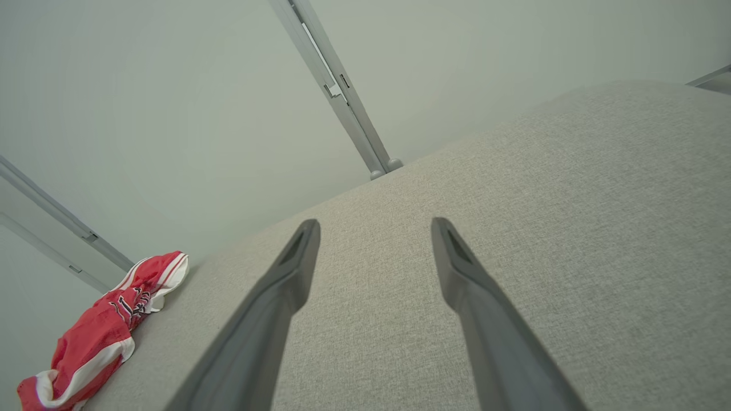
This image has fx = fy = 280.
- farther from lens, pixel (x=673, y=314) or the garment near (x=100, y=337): garment near (x=100, y=337)
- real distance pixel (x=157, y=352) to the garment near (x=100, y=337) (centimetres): 9.7
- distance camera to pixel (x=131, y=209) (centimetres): 85.6
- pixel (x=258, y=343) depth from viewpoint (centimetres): 6.2
